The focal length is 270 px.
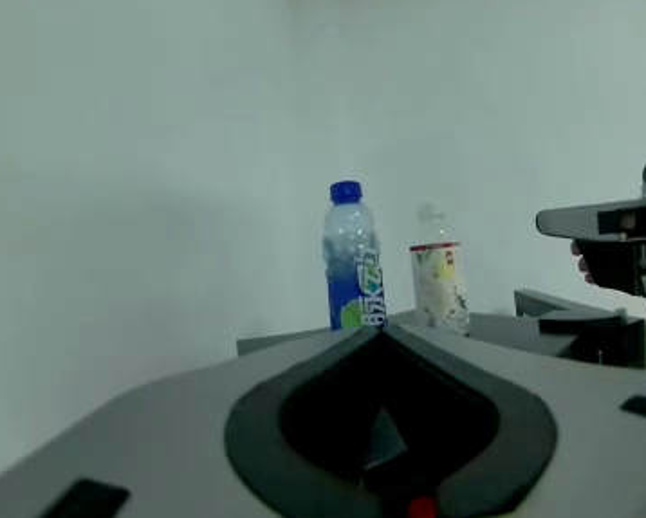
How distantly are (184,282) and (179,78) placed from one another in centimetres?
32.9

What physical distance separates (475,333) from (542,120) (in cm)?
67.8

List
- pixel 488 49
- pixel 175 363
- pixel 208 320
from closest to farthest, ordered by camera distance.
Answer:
pixel 175 363, pixel 208 320, pixel 488 49

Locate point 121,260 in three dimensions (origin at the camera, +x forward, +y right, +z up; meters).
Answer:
(0.321, -0.253, -0.014)

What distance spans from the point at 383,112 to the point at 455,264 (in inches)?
22.61

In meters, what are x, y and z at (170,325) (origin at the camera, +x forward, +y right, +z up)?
(0.389, -0.218, -0.103)

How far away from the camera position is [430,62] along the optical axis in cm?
63.9

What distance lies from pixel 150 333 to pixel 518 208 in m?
0.816

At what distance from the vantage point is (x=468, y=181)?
640mm

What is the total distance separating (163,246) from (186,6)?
426 mm

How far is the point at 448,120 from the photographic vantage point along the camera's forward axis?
64.1cm

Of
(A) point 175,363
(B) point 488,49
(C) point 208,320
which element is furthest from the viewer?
(B) point 488,49

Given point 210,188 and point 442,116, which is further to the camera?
point 442,116

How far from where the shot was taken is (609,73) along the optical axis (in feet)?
1.450

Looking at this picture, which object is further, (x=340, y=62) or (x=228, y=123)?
(x=340, y=62)

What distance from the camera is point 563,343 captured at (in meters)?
0.222

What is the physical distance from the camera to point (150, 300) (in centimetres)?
36.0

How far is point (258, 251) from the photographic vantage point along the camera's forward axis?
597 mm

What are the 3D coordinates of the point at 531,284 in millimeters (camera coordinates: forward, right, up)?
(606, 536, -96)

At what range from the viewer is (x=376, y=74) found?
0.695m

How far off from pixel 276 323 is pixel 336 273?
1.265ft

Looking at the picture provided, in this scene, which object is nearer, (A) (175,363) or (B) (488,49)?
(A) (175,363)

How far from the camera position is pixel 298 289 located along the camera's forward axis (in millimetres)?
740
